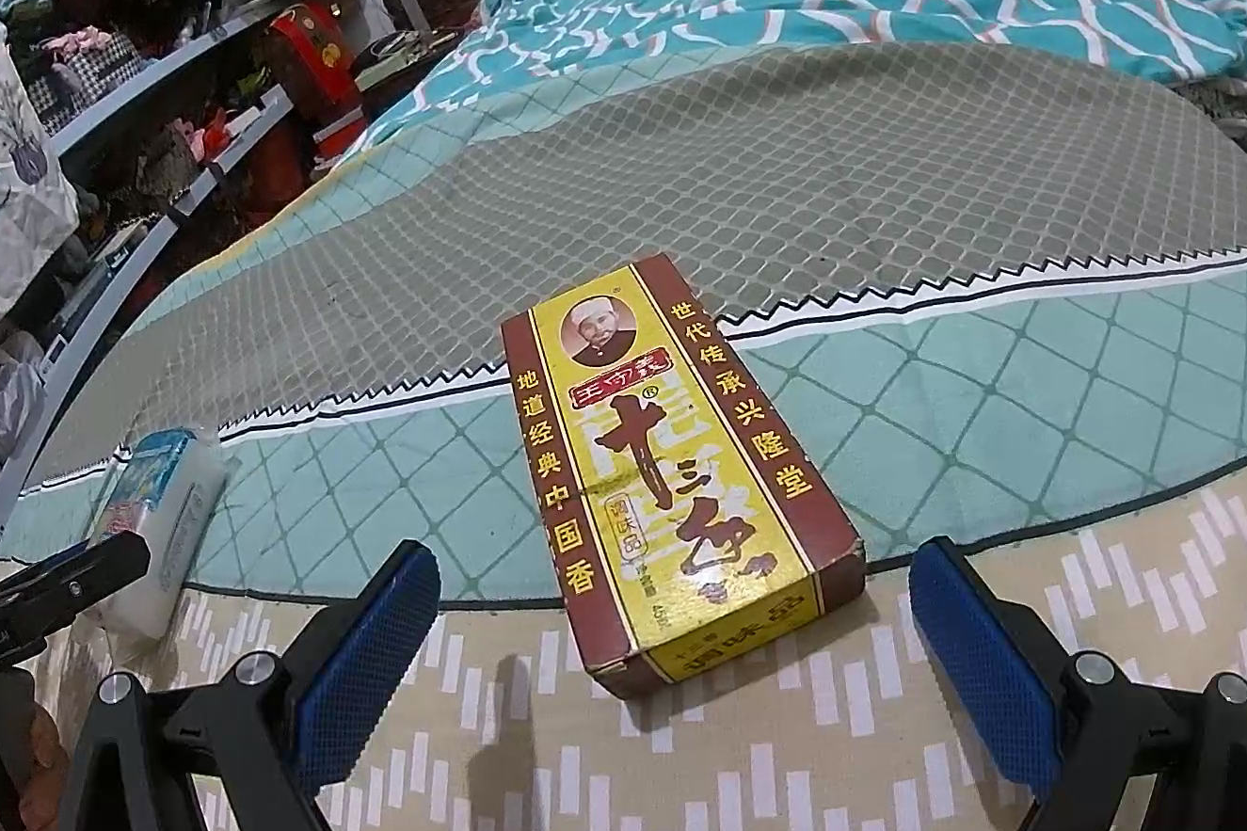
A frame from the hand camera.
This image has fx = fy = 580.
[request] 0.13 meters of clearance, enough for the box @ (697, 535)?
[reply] Yes
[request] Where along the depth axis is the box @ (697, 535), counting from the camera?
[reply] Approx. 11.5 centimeters
